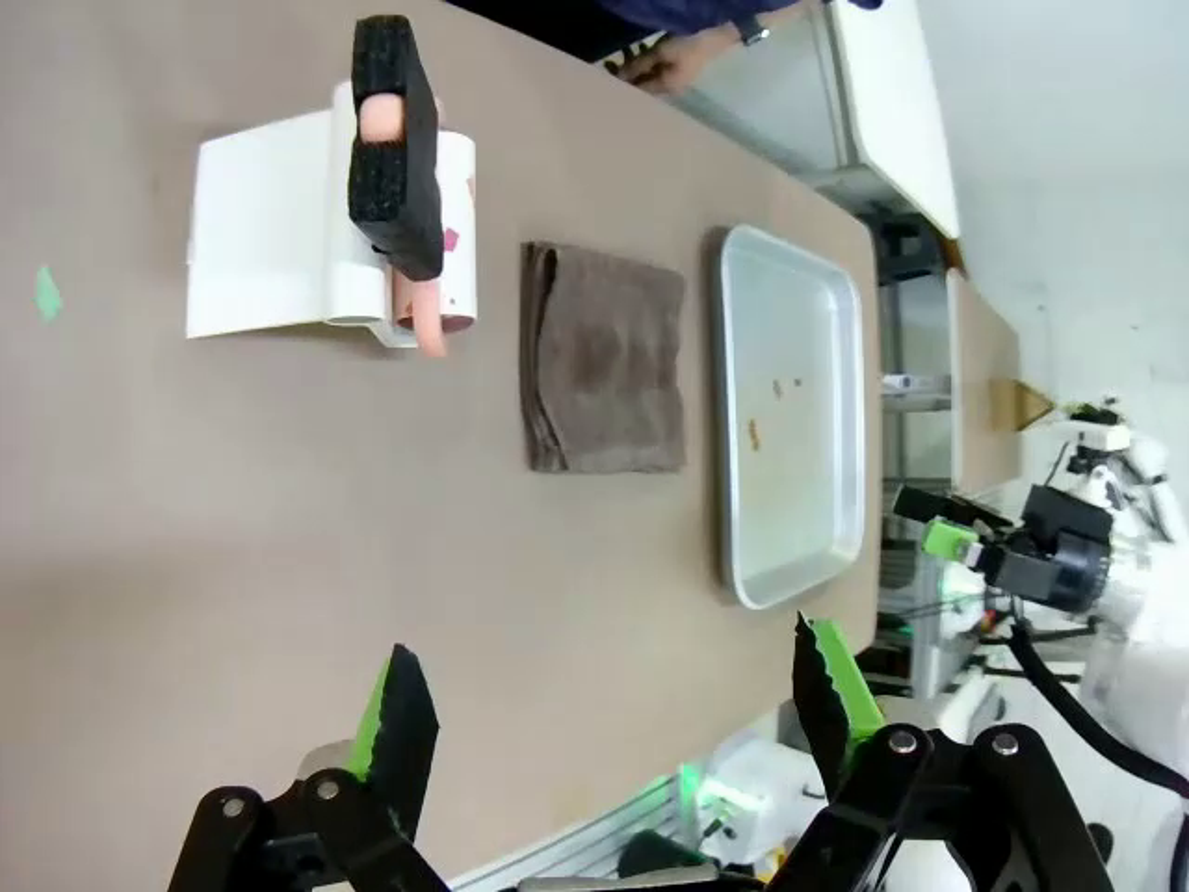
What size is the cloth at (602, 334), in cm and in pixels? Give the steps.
Physical size ≈ 16.0 cm
Edge pixels: (602, 255), (602, 472)
Size in pixels = 472 − 255 = 217 px
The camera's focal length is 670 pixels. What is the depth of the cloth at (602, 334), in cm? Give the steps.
Distance = focal length × physical size / size in pixels = 670 × 16.0 / 217 = 49.4 cm
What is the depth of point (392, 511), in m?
0.37
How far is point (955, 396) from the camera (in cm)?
176.5
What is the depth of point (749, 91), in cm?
212.6
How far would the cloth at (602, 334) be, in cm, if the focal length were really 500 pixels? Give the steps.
Distance = focal length × physical size / size in pixels = 500 × 16.0 / 217 = 36.9 cm
